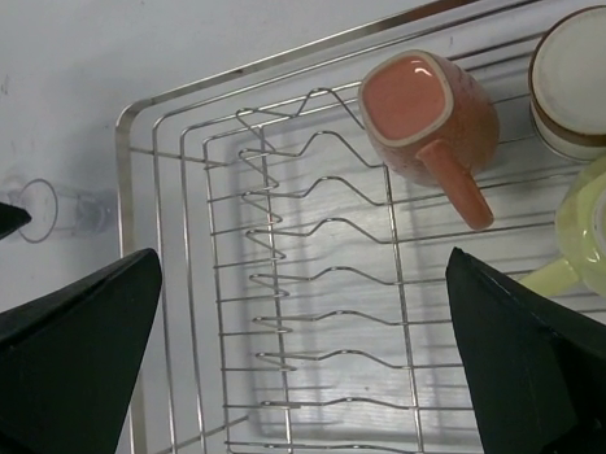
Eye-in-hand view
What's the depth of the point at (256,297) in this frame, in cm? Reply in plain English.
The distance from the camera to the point at (256,297) is 46.5 cm.
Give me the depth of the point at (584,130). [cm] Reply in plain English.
From the viewpoint of this photo, the point at (584,130) is 25.0 cm away.
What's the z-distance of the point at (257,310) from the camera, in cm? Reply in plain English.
Seen from the camera, the point at (257,310) lies at a depth of 46.6 cm.
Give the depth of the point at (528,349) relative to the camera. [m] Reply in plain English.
The point at (528,349) lies at roughly 0.090 m from the camera.
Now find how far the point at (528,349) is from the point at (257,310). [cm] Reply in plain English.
The point at (257,310) and the point at (528,349) sit about 38.8 cm from each other.
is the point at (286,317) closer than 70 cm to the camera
yes
